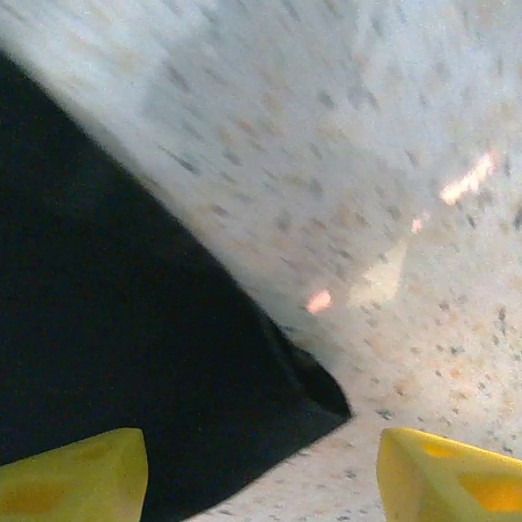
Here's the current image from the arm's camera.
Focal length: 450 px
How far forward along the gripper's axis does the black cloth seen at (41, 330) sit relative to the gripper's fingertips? 30 mm more.
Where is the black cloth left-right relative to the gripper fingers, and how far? Should be 57 mm left.
